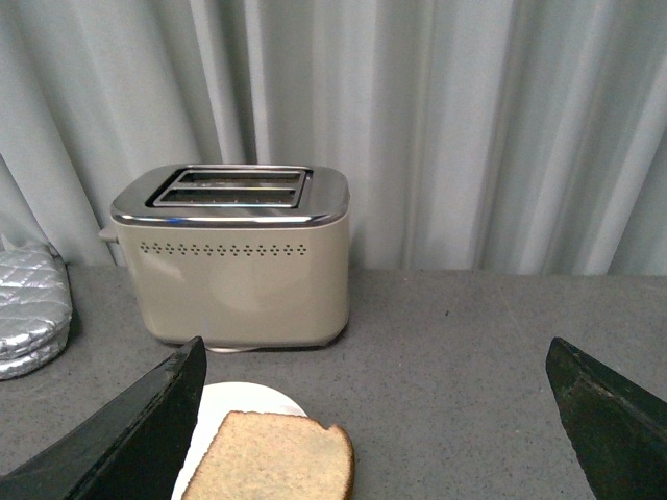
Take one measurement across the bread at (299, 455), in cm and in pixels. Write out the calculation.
Physical span ≈ 13.4 cm
Endpoints: (204, 455), (352, 455)
Span in pixels = 352 - 204 = 148 px
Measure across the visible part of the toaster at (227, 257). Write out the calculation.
Physical span ≈ 23.6 cm
Endpoints: (124, 257), (347, 257)
Span in pixels = 347 - 124 = 223 px
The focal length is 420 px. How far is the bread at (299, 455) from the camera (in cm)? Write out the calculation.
Distance from the camera = focal length · physical span / span in pixels = 420 · 13.4 / 148 = 38.0 cm
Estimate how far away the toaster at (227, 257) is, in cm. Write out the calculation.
Distance from the camera = focal length · physical span / span in pixels = 420 · 23.6 / 223 = 44.4 cm
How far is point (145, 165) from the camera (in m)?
0.575
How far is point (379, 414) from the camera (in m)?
0.422
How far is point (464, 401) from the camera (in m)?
0.433
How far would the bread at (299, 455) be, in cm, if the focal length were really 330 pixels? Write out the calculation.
Distance from the camera = focal length · physical span / span in pixels = 330 · 13.4 / 148 = 29.9 cm
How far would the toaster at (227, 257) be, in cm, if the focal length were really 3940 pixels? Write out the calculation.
Distance from the camera = focal length · physical span / span in pixels = 3940 · 23.6 / 223 = 417.0 cm
